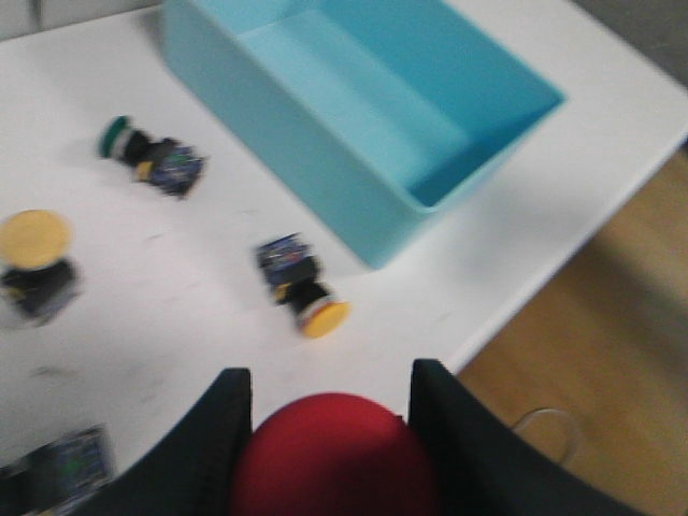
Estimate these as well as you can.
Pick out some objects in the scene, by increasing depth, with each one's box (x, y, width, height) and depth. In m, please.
- black plastic part: [72, 369, 180, 147]; 0.066 m
- black plastic part: [410, 360, 231, 156]; 0.067 m
- black plastic part: [23, 446, 43, 66]; 0.270 m
- small bottle: [0, 210, 78, 114]; 0.319 m
- black plastic part: [1, 259, 76, 58]; 0.326 m
- black plastic part: [289, 281, 41, 35]; 0.384 m
- small bottle: [256, 234, 94, 104]; 0.390 m
- black plastic part: [263, 256, 56, 48]; 0.391 m
- black plastic part: [139, 138, 41, 31]; 0.414 m
- black plastic part: [121, 130, 31, 37]; 0.416 m
- blue box: [163, 0, 400, 268]; 0.554 m

